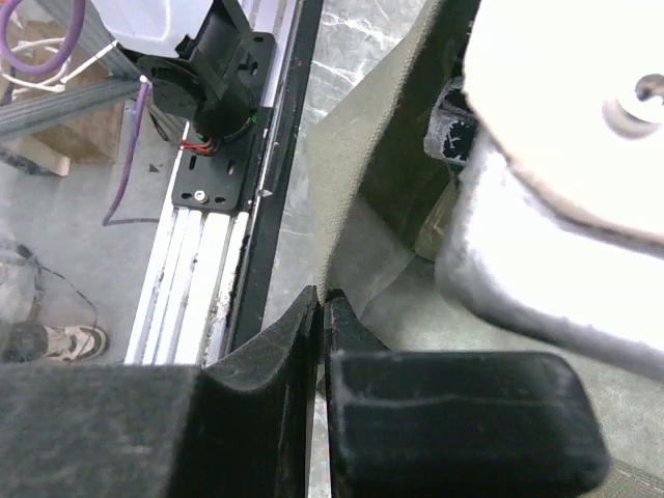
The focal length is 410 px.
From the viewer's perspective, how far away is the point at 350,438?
4.1 cm

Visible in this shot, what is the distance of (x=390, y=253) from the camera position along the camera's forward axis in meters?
0.169

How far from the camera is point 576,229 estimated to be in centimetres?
5.6

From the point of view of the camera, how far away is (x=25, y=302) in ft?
4.078

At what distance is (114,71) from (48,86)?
13.71 inches

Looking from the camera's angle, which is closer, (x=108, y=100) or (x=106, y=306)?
(x=108, y=100)

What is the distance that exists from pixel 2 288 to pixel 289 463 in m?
1.487

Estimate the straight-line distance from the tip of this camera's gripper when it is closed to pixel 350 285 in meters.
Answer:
0.008

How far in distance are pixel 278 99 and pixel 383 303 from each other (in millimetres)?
323

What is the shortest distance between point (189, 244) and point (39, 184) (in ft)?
4.294

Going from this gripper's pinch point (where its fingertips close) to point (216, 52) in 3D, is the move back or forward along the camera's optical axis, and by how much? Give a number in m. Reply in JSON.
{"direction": "forward", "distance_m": 0.154}

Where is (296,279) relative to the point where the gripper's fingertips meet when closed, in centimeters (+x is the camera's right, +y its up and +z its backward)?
(-3.7, -1.4, -22.8)

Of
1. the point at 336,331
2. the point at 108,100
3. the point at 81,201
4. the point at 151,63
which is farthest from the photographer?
the point at 81,201

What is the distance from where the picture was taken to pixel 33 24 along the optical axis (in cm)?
118.1

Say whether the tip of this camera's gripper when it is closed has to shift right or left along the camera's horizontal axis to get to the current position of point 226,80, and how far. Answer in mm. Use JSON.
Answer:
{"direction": "left", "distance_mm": 88}

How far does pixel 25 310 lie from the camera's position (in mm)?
1231

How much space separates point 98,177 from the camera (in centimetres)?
134.4

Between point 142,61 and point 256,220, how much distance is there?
166 mm

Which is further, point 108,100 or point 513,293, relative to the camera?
point 108,100

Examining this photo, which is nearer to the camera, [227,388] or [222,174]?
[227,388]

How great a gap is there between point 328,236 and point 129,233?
1339 mm

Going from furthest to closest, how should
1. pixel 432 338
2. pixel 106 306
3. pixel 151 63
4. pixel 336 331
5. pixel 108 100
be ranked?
pixel 106 306, pixel 108 100, pixel 151 63, pixel 432 338, pixel 336 331

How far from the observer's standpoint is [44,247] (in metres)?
1.308

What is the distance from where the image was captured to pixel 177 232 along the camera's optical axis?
0.400 meters

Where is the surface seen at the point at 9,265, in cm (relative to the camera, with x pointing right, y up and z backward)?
(-101.0, -5.8, -123.4)

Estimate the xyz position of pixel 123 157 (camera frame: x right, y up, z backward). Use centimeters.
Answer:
(-72.5, 29.8, -135.9)

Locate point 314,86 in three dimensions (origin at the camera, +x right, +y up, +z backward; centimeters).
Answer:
(-2.6, 16.5, -42.2)
